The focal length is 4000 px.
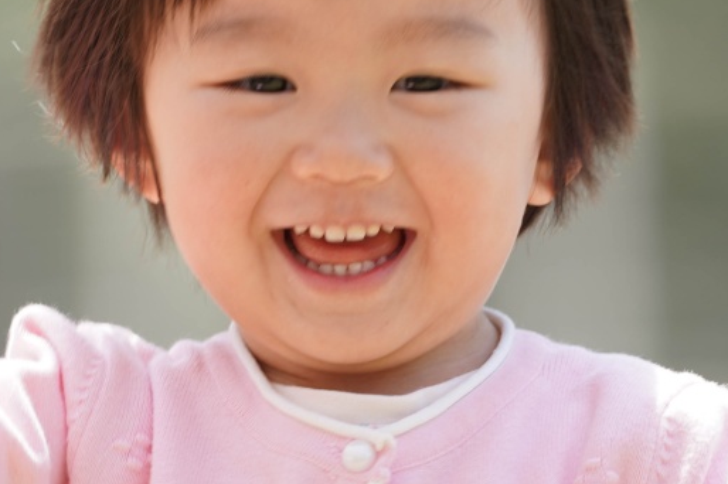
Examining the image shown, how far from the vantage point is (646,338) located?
50.6 ft

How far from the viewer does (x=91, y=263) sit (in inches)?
627

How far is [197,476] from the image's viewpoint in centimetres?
242

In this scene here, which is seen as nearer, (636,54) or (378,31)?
(378,31)

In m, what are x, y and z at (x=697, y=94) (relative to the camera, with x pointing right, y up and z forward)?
(1.32, 0.59, 15.86)

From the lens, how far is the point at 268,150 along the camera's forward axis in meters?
2.36

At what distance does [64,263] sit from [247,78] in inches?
543

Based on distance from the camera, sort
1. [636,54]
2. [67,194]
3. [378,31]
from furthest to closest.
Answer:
[67,194] > [636,54] > [378,31]

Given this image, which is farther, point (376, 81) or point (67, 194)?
point (67, 194)

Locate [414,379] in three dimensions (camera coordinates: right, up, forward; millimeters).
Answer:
(33, -90, 2597)

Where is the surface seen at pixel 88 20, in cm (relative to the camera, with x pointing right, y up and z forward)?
(-18, 14, 259)

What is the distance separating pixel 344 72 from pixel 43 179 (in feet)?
45.5

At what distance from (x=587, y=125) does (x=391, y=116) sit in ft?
1.19

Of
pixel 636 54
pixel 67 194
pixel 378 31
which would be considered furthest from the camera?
pixel 67 194

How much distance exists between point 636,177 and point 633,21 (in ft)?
41.4

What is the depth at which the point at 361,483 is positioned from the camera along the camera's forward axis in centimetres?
239

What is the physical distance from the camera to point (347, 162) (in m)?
2.33

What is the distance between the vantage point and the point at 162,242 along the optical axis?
2.91 m

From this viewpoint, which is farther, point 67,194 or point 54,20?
point 67,194

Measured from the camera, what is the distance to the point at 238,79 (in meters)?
2.41

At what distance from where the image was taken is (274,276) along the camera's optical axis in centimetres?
244

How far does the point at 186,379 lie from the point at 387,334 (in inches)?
6.0

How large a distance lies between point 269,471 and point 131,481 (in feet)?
0.28
